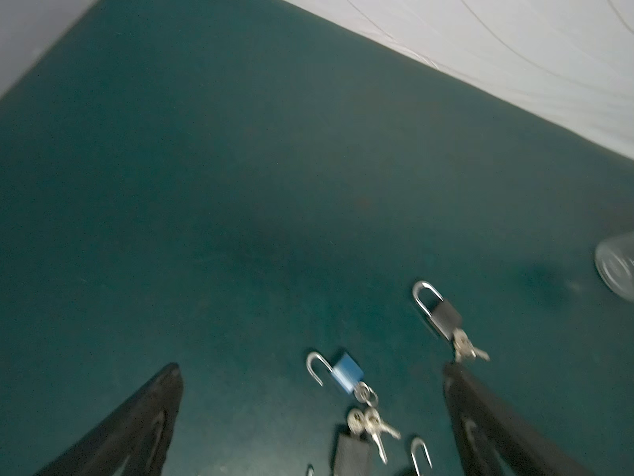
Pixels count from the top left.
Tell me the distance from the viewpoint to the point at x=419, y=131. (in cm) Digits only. 41.0
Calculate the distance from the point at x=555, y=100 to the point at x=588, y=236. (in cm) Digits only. 23.2
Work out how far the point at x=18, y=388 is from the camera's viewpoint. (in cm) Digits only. 20.6
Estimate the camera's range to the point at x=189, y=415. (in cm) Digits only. 22.8
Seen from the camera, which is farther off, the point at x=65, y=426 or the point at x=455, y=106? point at x=455, y=106
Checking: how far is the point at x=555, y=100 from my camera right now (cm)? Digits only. 47.4
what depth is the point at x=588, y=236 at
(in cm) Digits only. 42.1
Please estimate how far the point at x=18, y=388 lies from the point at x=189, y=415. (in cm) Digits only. 13.1
